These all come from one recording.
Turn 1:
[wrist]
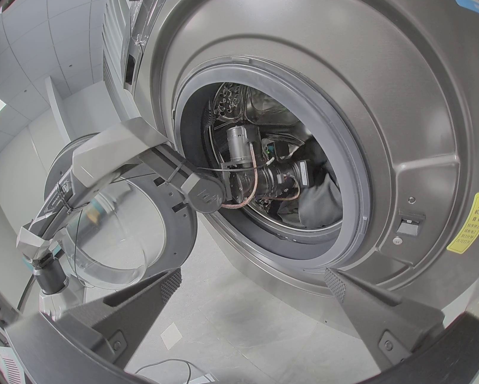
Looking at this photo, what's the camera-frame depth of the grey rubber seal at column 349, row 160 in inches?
About 3.5 inches.
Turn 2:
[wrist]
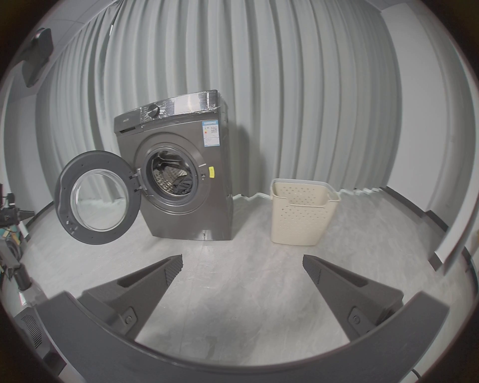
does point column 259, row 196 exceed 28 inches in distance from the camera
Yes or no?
yes
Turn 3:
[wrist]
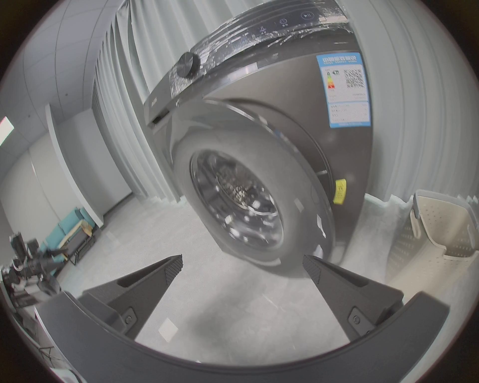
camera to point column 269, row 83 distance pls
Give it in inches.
6.9 inches from the camera.
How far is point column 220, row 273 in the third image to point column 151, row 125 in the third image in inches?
Roughly 30.9 inches in a straight line.
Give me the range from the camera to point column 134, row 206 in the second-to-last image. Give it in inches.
It's about 23.5 inches away.
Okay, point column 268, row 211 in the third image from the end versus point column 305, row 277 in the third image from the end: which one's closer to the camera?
That would be point column 305, row 277 in the third image from the end.
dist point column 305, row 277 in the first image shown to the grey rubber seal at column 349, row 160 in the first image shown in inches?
It comes to 9.7 inches.
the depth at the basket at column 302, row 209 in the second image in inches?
It's roughly 25.3 inches from the lens.
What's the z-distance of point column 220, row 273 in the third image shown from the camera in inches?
I'd estimate 25.8 inches.
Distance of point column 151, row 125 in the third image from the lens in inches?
About 15.0 inches from the camera.
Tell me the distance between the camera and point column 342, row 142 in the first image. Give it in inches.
About 3.4 inches.
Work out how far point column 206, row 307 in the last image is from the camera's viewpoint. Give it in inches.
Roughly 19.6 inches from the viewpoint.
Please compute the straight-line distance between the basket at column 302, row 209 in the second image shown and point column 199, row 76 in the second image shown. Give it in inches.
47.8 inches or so.
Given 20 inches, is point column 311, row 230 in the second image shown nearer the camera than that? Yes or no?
no
